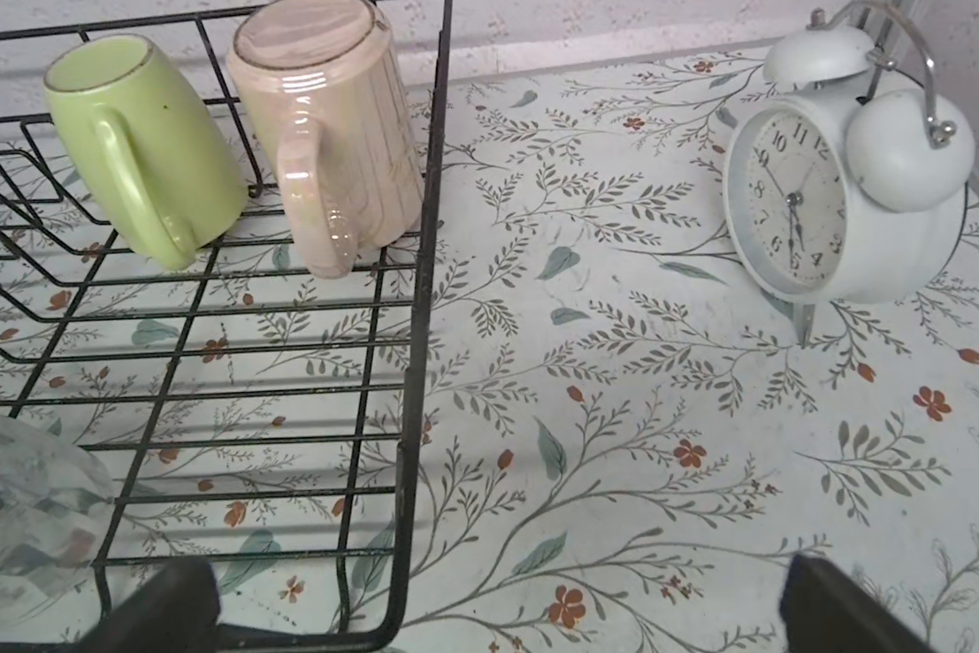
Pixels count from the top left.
Would a small rightward shift of the gripper, as seen by the wrist camera, take it away from or toward the pale yellow-green mug?

away from

If the cup were nudged slightly to the right in the image, would the gap between it and the pale yellow-green mug in the photo shrink?

no

If the gripper pulled the cup sideways toward itself, which way would the cup slide, right or left, from the camera's view?

right

